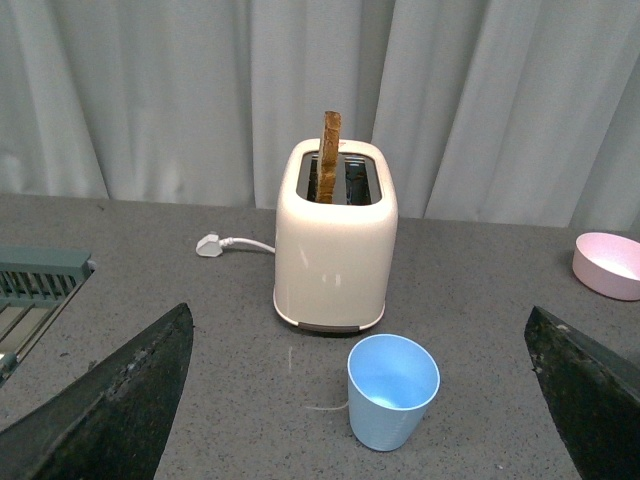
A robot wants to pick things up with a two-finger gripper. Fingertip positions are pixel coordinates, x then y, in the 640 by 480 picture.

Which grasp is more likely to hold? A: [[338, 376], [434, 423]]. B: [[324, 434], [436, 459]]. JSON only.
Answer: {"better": "A", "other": "slips"}

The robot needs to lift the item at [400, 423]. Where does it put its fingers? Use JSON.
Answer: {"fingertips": [[339, 375], [439, 405]]}

